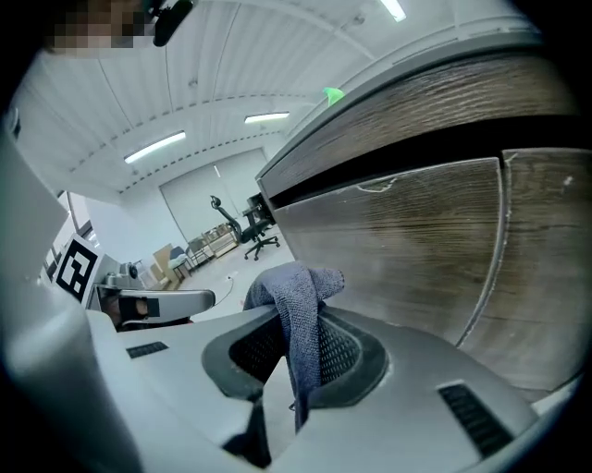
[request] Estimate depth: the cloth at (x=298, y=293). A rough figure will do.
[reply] Around 9 centimeters.
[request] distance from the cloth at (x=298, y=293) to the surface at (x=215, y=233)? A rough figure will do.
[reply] Around 427 centimeters.
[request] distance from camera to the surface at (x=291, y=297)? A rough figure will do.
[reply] Around 9 centimeters.
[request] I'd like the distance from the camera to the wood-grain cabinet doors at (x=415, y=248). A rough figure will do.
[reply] Around 14 centimeters.
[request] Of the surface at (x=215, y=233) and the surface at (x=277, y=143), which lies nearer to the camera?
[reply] The surface at (x=215, y=233).
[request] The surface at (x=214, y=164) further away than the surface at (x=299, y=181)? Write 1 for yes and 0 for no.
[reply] 1
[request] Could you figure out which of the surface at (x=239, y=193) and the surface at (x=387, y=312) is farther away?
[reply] The surface at (x=239, y=193).
